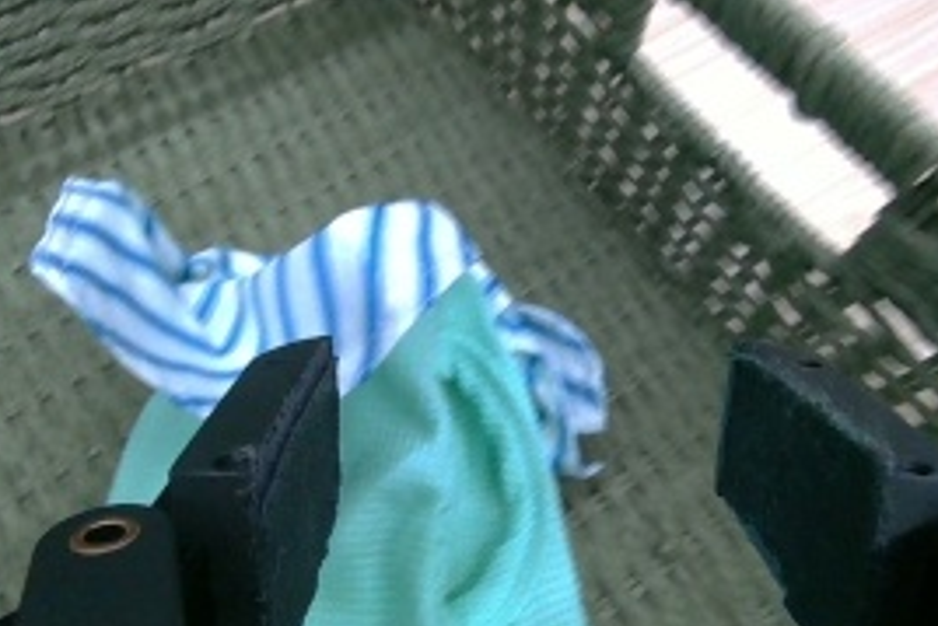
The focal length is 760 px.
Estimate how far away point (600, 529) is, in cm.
22.6
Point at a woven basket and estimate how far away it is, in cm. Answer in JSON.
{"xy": [292, 75], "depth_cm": 30.3}
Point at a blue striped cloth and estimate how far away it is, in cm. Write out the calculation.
Pixel: (190, 313)
Endpoints: (31, 262), (598, 355)
Apparent size = sqrt((598 - 31)^2 + (355 - 262)^2) = 575 px
Real size: about 14.7 cm
Distance = focal length * real size / apparent size = 760 * 14.7 / 575 = 19.4 cm
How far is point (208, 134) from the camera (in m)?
0.289
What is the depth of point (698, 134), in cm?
20.9
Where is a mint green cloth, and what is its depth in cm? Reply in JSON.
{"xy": [446, 592], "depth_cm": 20.3}
